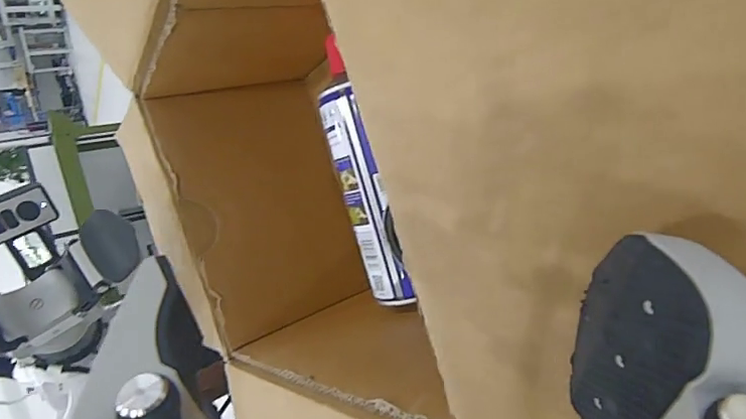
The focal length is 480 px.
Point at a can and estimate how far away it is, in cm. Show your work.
Position in the image: (362, 190)
Opposite edges: (331, 87), (397, 306)
Span in the image = √((397 − 331)² + (306 − 87)²) = 229 px
True span ≈ 16.0 cm
Depth = focal length × true span / span in the image = 480 × 16.0 / 229 = 33.5 cm
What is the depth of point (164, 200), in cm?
41.5
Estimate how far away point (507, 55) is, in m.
0.12
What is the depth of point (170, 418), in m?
0.08
